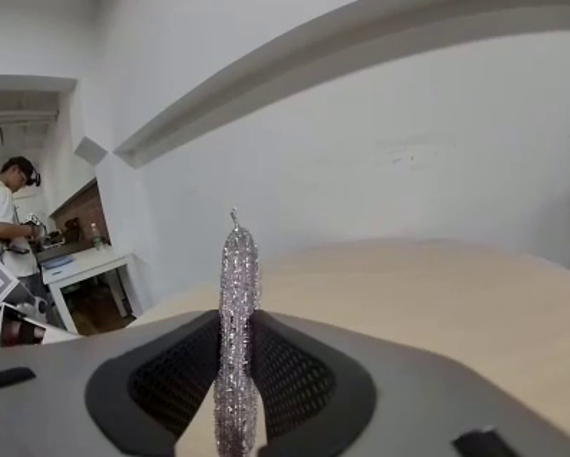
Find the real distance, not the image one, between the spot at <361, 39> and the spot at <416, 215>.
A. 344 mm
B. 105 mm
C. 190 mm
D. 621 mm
D
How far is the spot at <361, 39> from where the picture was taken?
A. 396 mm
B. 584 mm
B
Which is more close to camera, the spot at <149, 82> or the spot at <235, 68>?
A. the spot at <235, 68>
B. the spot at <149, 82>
A
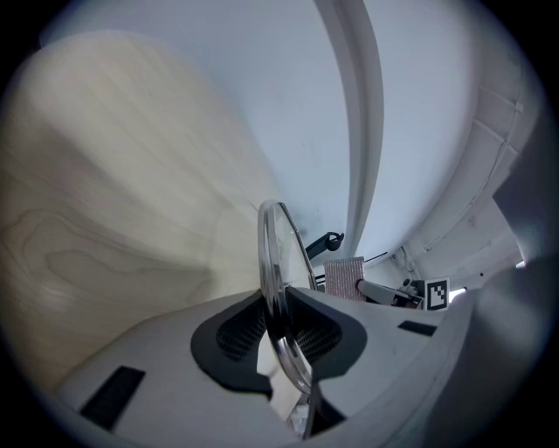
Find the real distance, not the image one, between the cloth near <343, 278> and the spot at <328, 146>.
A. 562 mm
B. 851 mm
B
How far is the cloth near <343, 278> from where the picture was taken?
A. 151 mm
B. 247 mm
B
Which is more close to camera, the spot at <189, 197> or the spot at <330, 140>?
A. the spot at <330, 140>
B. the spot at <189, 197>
B
